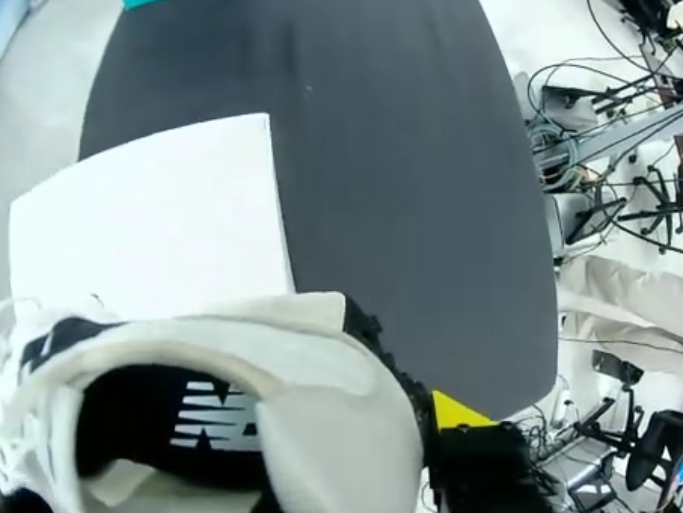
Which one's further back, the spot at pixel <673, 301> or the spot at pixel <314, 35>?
The spot at pixel <673, 301>.
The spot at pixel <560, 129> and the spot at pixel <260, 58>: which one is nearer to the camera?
The spot at pixel <260, 58>.
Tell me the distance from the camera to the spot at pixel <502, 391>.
0.401 m.
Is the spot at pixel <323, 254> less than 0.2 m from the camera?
No.
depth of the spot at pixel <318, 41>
0.394 m.
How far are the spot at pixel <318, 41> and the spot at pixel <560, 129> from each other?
1.082 m.
